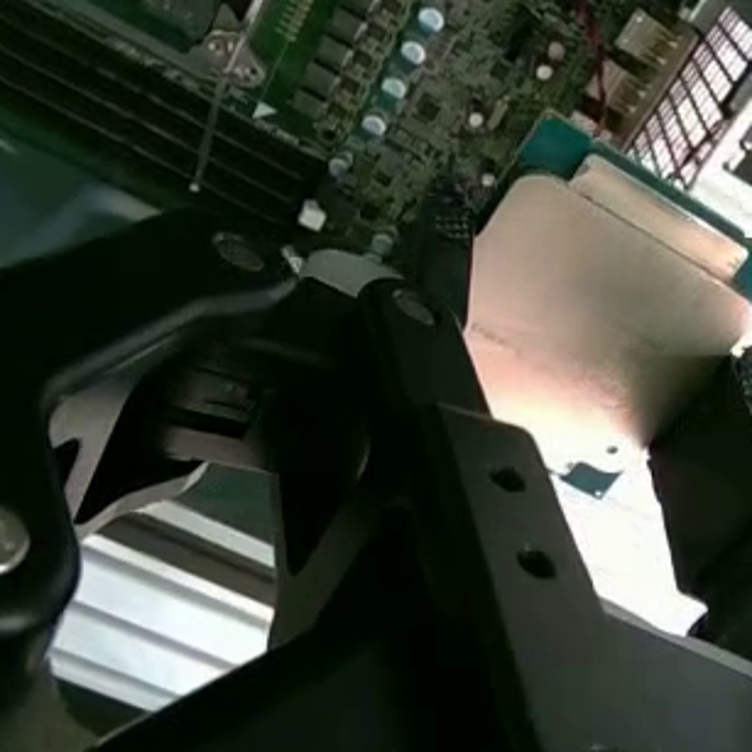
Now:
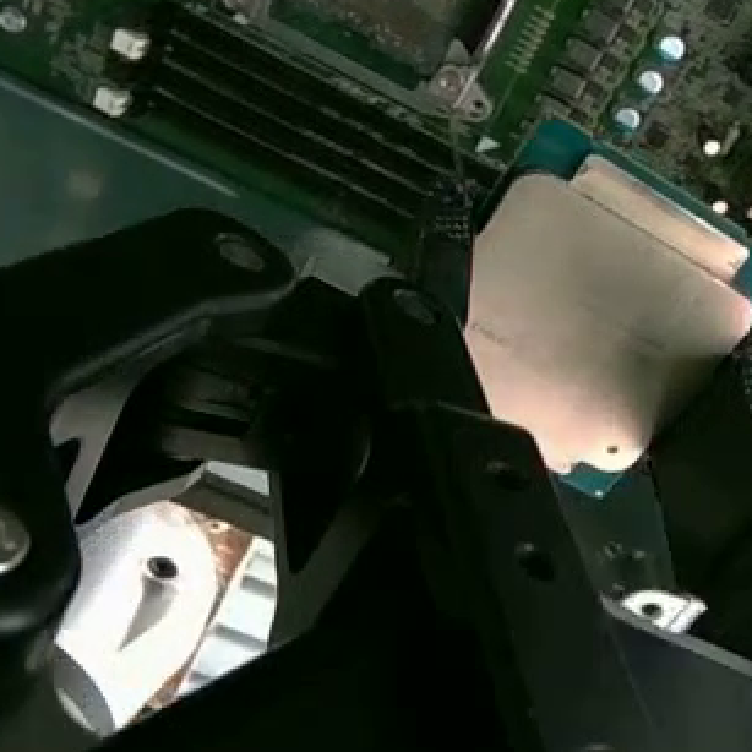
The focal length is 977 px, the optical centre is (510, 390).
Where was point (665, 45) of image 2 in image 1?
[423, 16]
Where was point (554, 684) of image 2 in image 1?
on the gripper
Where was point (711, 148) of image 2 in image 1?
[475, 120]
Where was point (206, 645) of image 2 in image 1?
hidden
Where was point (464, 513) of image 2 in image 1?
on the gripper
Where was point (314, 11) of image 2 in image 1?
out of view
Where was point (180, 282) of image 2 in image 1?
on the gripper
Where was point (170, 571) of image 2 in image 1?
out of view
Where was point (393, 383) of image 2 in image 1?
on the gripper
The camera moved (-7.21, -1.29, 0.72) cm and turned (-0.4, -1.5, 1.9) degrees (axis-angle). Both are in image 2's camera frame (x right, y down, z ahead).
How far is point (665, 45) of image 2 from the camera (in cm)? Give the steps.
Same point in image 1: (423, 16)
Lens distortion: small
Without the rotation = (423, 16) rotated by (0.4, 1.5, -1.9) degrees = (436, 12)
Disparity in x = 436 - 665 = -229 px
Pixels from centre = 436 - 510 = -74 px
Depth = (focal length * move right - pixels from centre * move ahead) / disparity = (977 * (-7.21) - (-74) * 0.72) / (-229) = (-7044.17 - (-53.28)) / (-229) = -6990.89 / (-229) = 30.5 cm
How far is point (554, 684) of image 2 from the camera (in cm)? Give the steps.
Same point in image 1: it moves with the camera, so can't triangulate
Depth: about 6.7 cm
